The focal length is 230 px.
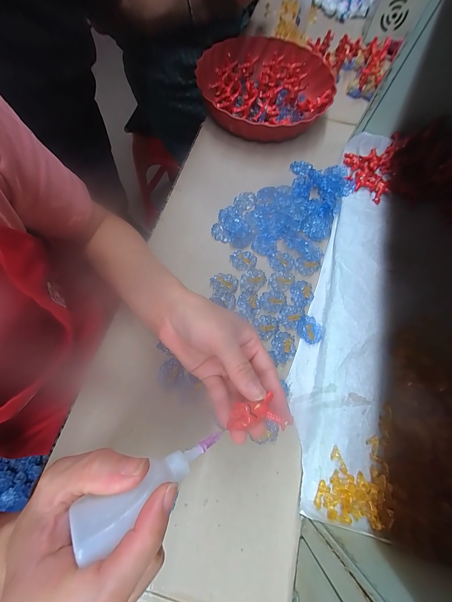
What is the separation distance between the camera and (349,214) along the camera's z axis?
1.183 feet

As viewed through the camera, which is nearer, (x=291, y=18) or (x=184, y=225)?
(x=184, y=225)

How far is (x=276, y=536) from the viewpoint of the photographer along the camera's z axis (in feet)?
0.784

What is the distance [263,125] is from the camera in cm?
37.4

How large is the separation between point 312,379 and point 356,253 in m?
0.191

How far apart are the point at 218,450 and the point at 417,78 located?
0.569m

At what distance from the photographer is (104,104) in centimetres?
68.3

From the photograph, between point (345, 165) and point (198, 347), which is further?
point (345, 165)

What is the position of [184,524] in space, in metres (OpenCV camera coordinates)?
(-0.043, 0.232, 0.241)

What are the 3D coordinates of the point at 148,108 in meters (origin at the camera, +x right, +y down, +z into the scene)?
(-0.222, -0.553, 0.667)

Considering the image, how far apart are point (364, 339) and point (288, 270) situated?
13.3 centimetres

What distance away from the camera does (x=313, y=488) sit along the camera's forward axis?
0.245m

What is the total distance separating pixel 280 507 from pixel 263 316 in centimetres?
20.9

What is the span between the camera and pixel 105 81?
2.093 feet

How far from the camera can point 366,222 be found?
351mm

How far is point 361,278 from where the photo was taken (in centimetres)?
32.4

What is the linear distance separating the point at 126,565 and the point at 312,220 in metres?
0.390

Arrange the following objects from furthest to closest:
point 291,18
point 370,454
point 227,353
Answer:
1. point 291,18
2. point 370,454
3. point 227,353

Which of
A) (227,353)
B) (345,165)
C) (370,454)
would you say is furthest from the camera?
(345,165)

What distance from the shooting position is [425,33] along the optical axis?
11.10 inches

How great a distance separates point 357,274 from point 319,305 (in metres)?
0.068

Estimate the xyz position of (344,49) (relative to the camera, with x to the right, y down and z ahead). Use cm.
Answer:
(23.6, -50.2, 46.4)
